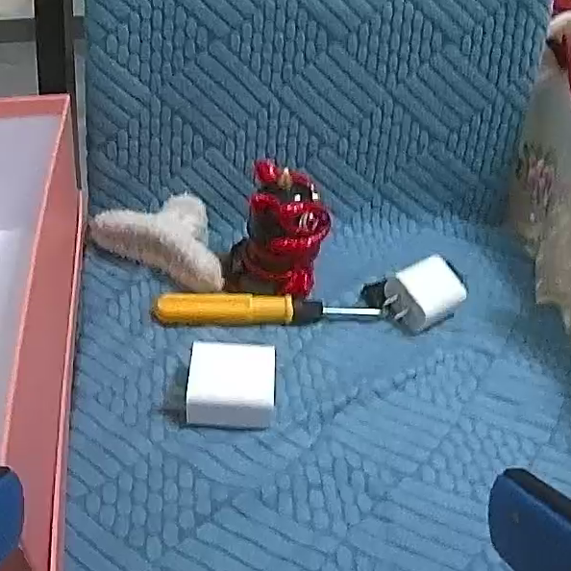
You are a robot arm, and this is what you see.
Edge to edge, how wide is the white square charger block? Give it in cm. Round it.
5 cm
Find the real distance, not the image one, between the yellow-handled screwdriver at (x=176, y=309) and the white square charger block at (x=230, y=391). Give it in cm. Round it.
10 cm
